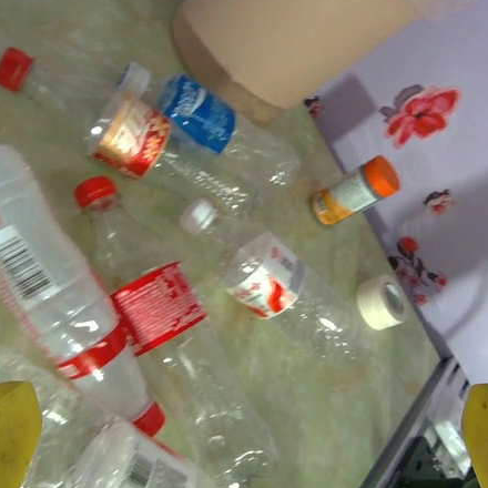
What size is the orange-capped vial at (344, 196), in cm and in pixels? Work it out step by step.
Real size ~ 11.6 cm
Opposite edges: (314, 213), (395, 170)
Size in the image = sqrt((395 - 314)**2 + (213 - 170)**2) = 92 px
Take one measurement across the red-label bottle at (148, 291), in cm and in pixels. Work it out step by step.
Real size ~ 23.6 cm
Opposite edges: (90, 178), (247, 481)
Size in the image = sqrt((247 - 90)**2 + (481 - 178)**2) = 341 px
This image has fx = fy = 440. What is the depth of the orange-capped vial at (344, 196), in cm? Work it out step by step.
Depth = focal length * real size / size in the image = 440 * 11.6 / 92 = 55.5 cm
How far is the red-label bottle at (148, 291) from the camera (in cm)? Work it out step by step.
Depth = focal length * real size / size in the image = 440 * 23.6 / 341 = 30.5 cm
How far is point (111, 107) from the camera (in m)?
0.34
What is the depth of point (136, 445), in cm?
23.7
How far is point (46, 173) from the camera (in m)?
0.34
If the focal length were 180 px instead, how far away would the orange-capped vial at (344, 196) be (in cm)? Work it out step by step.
Depth = focal length * real size / size in the image = 180 * 11.6 / 92 = 22.7 cm
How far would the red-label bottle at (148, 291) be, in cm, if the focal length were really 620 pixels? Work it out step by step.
Depth = focal length * real size / size in the image = 620 * 23.6 / 341 = 42.9 cm
